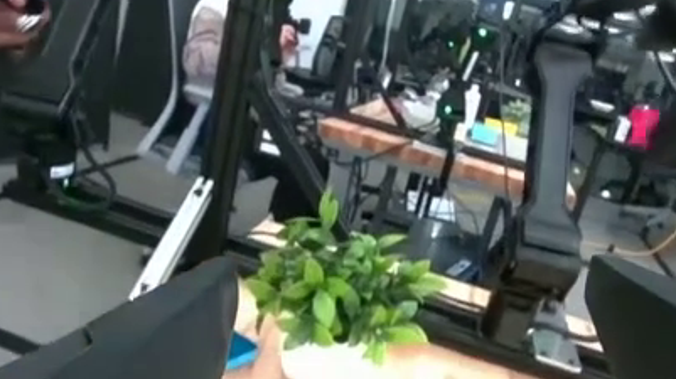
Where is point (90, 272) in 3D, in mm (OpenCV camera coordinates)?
(-920, 309, 2096)

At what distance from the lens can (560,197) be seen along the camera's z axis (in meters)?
0.569

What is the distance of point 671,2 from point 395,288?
293 mm

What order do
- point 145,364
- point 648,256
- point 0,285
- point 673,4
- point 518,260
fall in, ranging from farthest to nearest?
point 648,256
point 0,285
point 518,260
point 673,4
point 145,364

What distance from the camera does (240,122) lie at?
60.3 centimetres

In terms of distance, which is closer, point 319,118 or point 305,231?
point 305,231

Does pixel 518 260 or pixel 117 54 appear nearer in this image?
pixel 518 260

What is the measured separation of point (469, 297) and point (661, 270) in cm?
327.6

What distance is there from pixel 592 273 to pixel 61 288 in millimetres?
2126

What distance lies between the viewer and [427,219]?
253.9 centimetres

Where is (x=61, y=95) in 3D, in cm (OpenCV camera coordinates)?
(-32.4, -11.1, 66.4)

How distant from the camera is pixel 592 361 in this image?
1.952 feet

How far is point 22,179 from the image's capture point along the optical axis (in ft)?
2.332

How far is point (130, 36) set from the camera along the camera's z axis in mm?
3631

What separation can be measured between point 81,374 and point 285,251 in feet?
1.328

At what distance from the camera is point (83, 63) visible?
2.222 feet

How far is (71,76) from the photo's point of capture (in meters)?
0.666

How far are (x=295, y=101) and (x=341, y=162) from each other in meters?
0.242

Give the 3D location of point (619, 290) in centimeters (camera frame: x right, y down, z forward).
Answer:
(4.9, 1.8, 9.2)

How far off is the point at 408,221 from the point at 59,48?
2006mm

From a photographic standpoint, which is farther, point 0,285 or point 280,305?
point 0,285

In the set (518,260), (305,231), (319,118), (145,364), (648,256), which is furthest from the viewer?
(648,256)

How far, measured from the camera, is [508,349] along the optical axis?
586 millimetres
